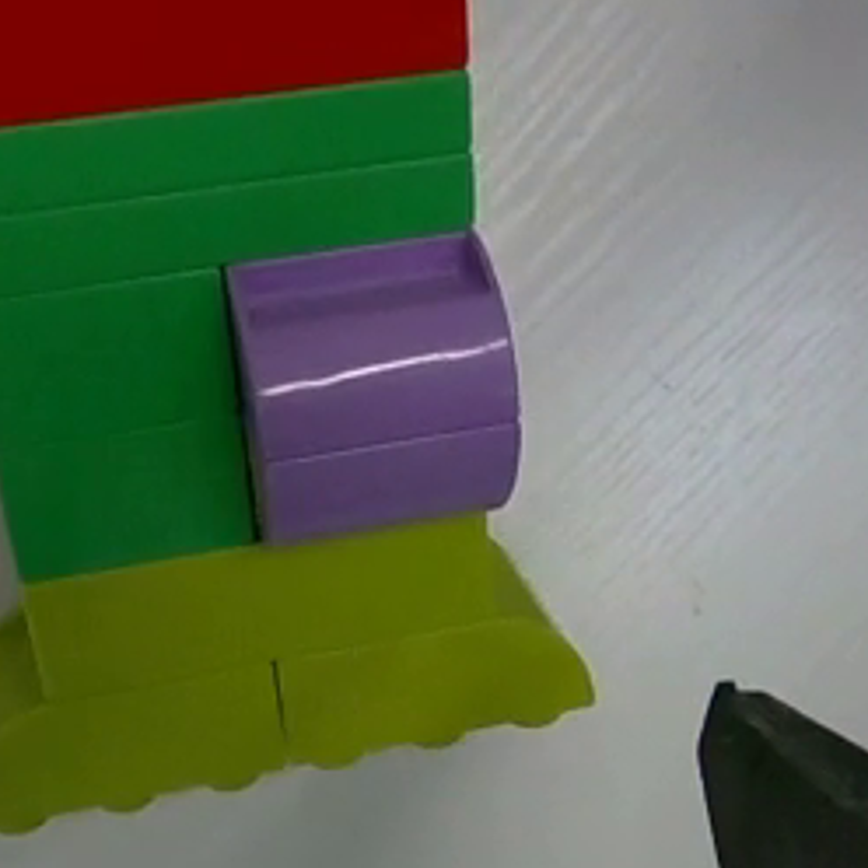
How do I get the purple brick at (365, 344) to the location of the small green brick at (110, 159)? Answer in camera directions: left/right, up/down, forward/back.
[A] left: 29 millimetres, then down: 20 millimetres, then back: 5 millimetres [B] right: 29 millimetres, then down: 20 millimetres, then back: 5 millimetres [C] left: 29 millimetres, then up: 20 millimetres, then back: 5 millimetres [D] right: 29 millimetres, then up: 20 millimetres, then back: 5 millimetres
-> [C]
Is the purple brick at (365, 344) narrow enough for gripper fingers that max out at 10 millimetres?
[A] Yes [B] No
-> [B]
Keeping the purple brick at (365, 344) where it is, which way must the green square brick at (148, 495) be moved to reach it, right or left?
[A] left [B] right
-> [B]
The green square brick at (148, 495) won't move. To reach it, does the small green brick at (110, 159) go up or down in the image?
[A] up [B] down
-> [B]
